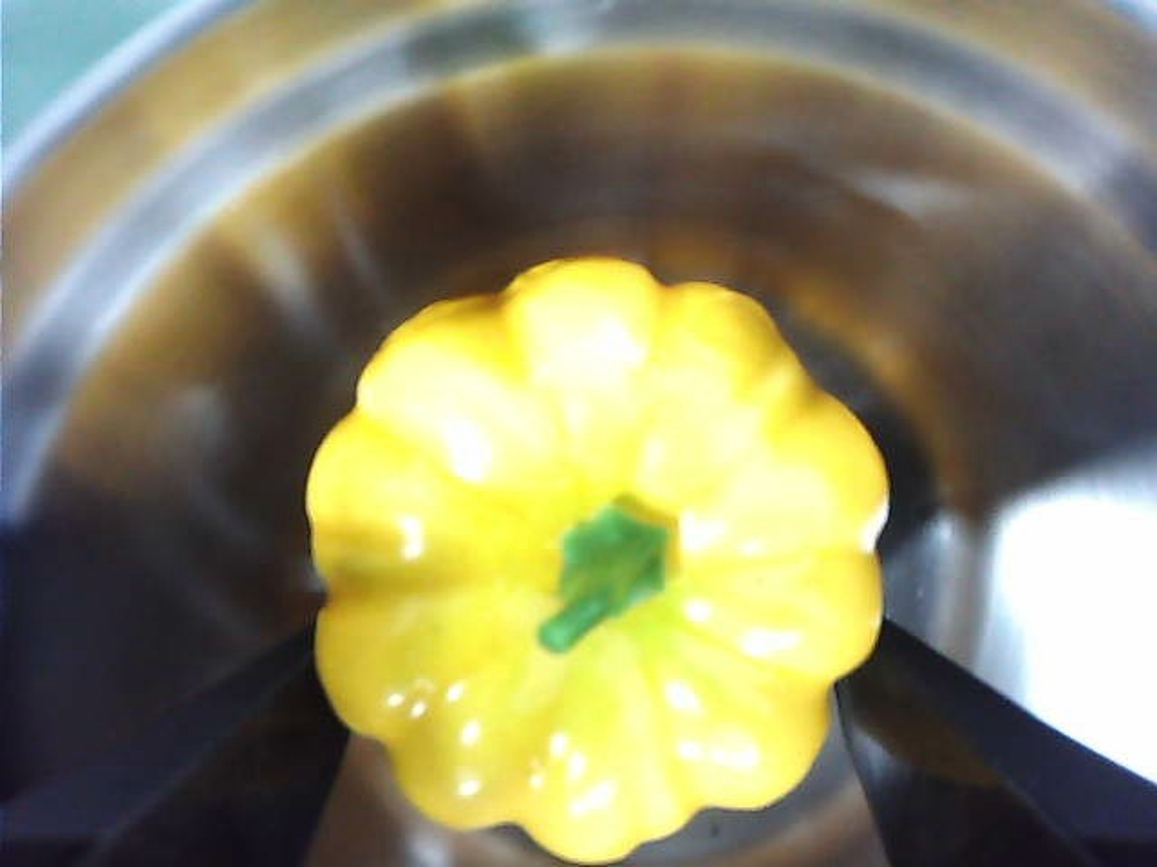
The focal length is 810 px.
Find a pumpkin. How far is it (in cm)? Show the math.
Location: (597, 550)
Opposite edges: (315, 559), (877, 559)
Size in the image = 877 − 315 = 562 px
Physical size ≈ 6.4 cm
Depth = focal length × physical size / size in the image = 810 × 6.4 / 562 = 9.2 cm
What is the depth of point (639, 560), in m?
0.091
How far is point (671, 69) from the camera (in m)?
0.097
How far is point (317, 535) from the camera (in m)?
0.092
